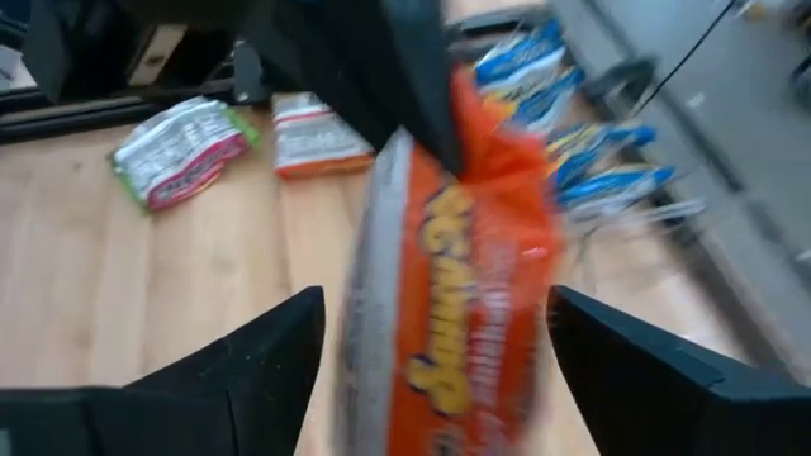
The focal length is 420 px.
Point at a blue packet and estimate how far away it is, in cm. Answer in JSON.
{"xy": [638, 179], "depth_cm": 33.8}
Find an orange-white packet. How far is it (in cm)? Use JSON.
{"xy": [458, 252], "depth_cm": 10.0}
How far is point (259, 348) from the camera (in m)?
0.070
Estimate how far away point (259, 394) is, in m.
0.068
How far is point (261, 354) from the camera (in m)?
0.069
